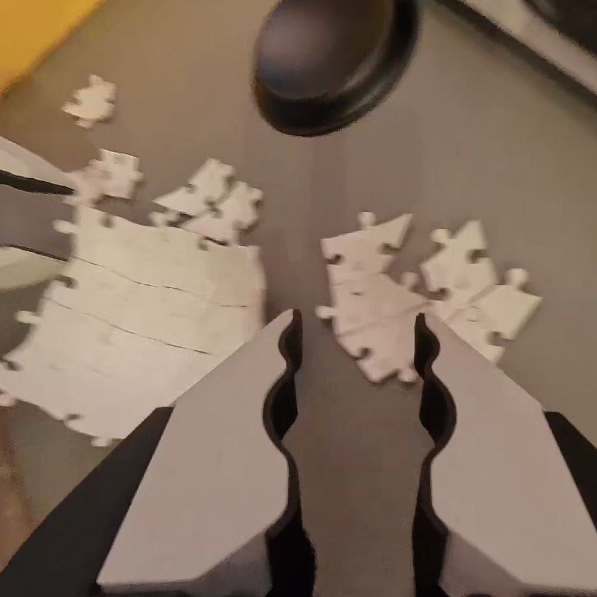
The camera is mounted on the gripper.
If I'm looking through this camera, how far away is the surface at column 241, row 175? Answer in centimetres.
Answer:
25.5 centimetres
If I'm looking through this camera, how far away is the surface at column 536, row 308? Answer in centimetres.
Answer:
16.0 centimetres
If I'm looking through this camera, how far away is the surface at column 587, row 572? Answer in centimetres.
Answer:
5.5 centimetres
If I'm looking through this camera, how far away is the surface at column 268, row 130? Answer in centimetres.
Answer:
25.5 centimetres
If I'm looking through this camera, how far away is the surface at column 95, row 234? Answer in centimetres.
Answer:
23.8 centimetres
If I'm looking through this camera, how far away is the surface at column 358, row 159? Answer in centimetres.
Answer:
22.1 centimetres
